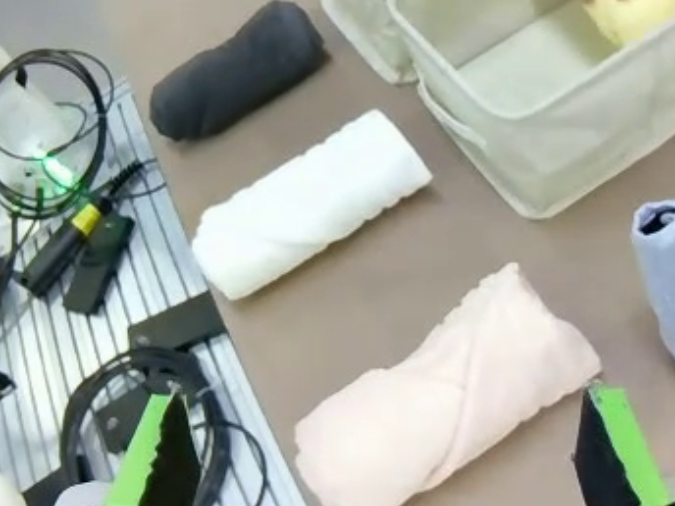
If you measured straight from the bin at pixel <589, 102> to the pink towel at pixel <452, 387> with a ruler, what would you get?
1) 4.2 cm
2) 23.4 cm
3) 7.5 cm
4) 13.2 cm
2

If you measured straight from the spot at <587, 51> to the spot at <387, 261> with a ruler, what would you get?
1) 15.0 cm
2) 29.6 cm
2

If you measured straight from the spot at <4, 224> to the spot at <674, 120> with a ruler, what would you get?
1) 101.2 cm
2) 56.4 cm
1

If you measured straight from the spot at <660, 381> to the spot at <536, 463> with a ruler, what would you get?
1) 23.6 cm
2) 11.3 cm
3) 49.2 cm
2

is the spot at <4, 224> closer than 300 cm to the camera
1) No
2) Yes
2

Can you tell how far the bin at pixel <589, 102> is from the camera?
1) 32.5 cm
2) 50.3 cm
2

